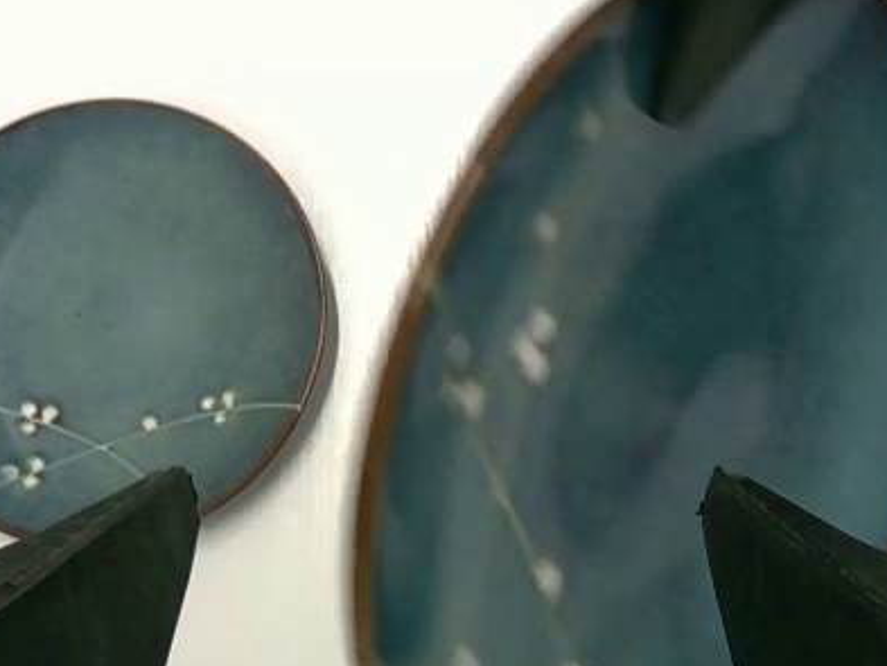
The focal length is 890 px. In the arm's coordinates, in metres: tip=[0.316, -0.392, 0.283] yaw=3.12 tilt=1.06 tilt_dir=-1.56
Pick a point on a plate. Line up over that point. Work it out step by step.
Plate: pixel (104, 296)
Going straight down, the gripper lands at: (448, 498)
Offset right in the image ~ -0.195 m
Offset up in the image ~ 0.115 m
Image right, in the arm's axes = (cos(yaw), sin(yaw)) = (cos(3.12), sin(3.12)) = (-1.000, 0.022)
Image up, in the arm's axes = (-sin(yaw), cos(yaw)) = (-0.022, -1.000)
Move = offset right * image right + offset up * image up = -0.195 * (-1.000, 0.022) + 0.115 * (-0.022, -1.000) = (0.192, -0.119) m
Goal = tip + move = (0.316, -0.392) + (0.192, -0.119) = (0.508, -0.511) m
Length of the move = sqrt(0.192**2 + (-0.119)**2) = 0.226 m
Lined up before the move (within 0.02 m)? 0.226 >= 0.02, so no
